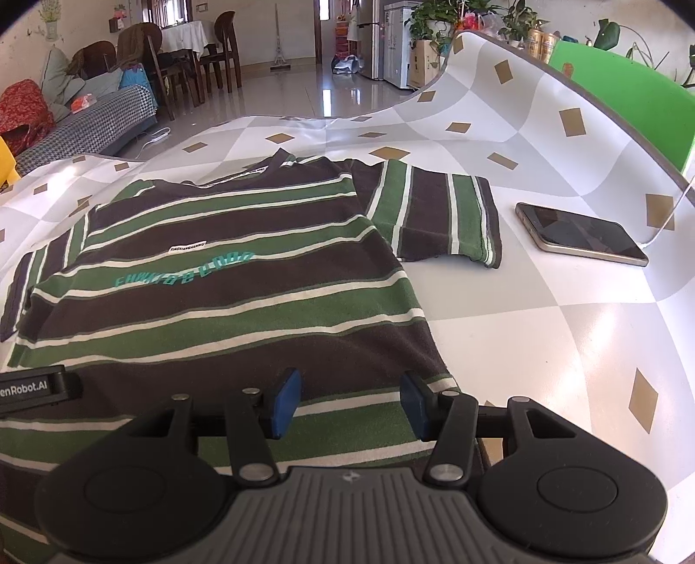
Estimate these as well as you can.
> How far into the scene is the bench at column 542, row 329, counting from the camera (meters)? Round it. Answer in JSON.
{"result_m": 0.21}
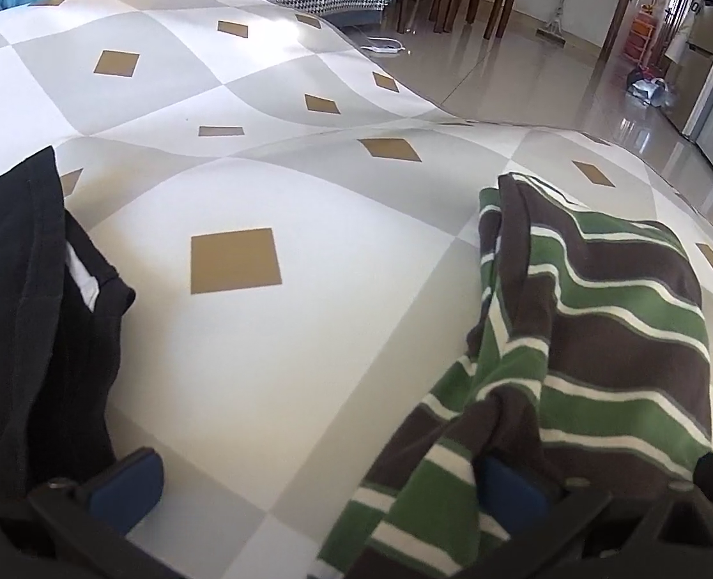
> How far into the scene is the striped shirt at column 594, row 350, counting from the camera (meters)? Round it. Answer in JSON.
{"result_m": 0.20}
